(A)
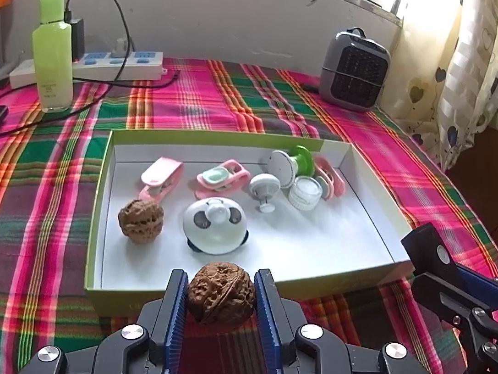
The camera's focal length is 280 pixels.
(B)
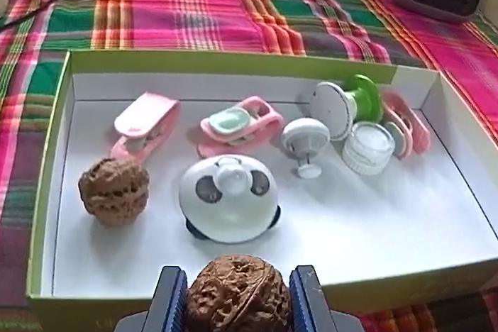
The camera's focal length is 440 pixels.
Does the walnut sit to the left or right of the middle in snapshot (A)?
Left
